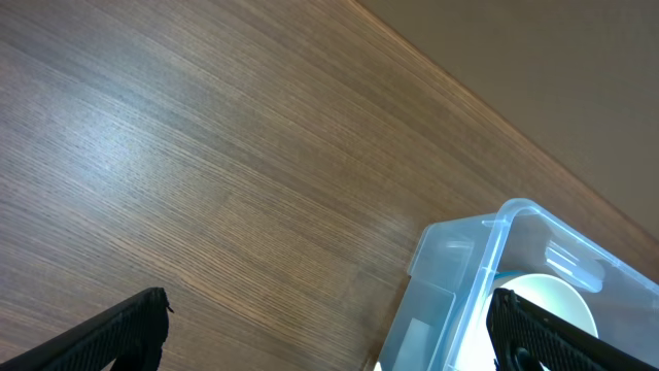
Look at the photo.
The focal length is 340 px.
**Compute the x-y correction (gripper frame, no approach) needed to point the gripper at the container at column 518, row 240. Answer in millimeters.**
Right 190mm, down 125mm

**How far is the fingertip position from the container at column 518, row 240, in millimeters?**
Approx. 308mm

